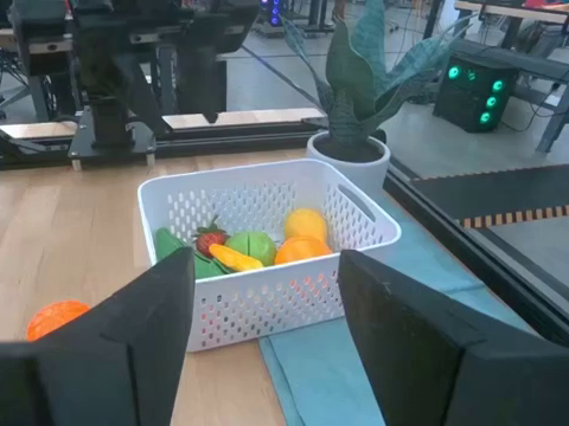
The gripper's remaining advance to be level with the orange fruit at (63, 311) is 15.0 centimetres.
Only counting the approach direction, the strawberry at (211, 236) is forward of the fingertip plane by 24.8 centimetres.
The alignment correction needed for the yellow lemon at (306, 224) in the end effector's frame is 6.5 centimetres right and 9.3 centimetres down.
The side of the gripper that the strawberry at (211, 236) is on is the left.
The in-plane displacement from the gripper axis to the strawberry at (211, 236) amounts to 2.9 centimetres left and 10.0 centimetres down.
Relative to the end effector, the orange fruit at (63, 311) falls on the left.
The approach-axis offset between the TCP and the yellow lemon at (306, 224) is 26.0 centimetres.
